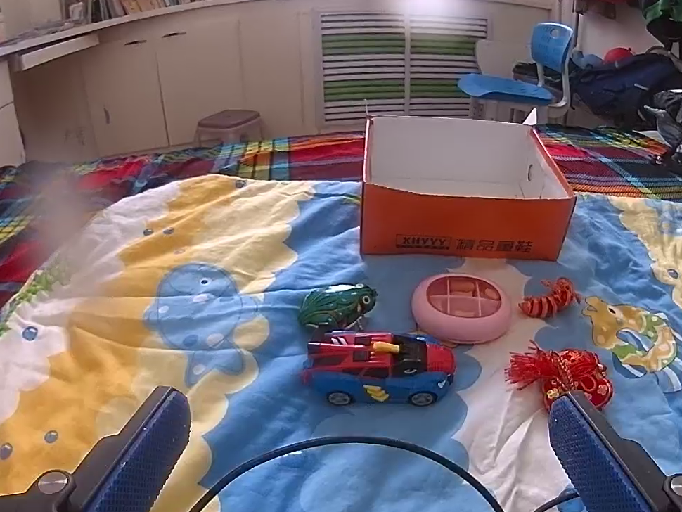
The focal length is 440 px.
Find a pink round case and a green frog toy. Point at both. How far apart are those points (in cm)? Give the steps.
Pink round case: pixel (461, 309), depth ≈ 36.8 cm
Green frog toy: pixel (338, 304), depth ≈ 37.1 cm
Difference across the image ≈ 10.6 cm
Depth difference = 37.1 − 36.8 = 0.3 cm
Total distance = √(difference across the image² + depth difference²) = √(10.6² + 0.3²) = 10.6 cm
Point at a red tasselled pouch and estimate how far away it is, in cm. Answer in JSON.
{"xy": [565, 374], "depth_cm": 29.8}
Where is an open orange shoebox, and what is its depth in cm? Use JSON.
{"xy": [463, 216], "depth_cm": 41.9}
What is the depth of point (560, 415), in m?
0.104
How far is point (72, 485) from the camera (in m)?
0.061
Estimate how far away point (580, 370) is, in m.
0.296
